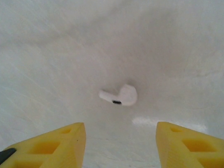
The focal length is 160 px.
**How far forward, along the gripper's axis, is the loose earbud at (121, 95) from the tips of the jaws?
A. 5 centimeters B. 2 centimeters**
A. 5 centimeters

